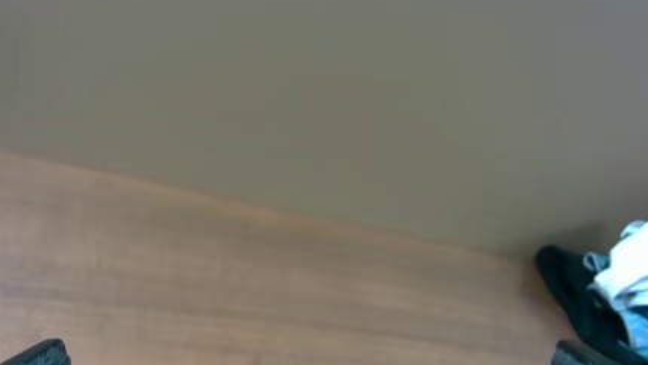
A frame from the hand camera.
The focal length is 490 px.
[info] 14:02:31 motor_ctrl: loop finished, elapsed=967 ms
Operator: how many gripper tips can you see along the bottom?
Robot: there are two, one near each bottom corner.
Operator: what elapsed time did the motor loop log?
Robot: it logged 967 ms.
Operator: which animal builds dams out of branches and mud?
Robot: beavers build dams like that.
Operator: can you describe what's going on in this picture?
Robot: it's a blurry view of a light brown, wood-like surface meeting a plain greyish-beige wall. a small heap of dark, white and light blue fabric-like stuff sits at the right edge, and two dark gripper tips show at the bottom.
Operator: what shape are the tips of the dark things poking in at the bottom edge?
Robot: they look like blunt, slightly pointed wedges.
Operator: Report the depth difference of the surface at 535,300 with respect to the plain beige wall near 314,55. Give it in mm. Digits only.
Robot: 92
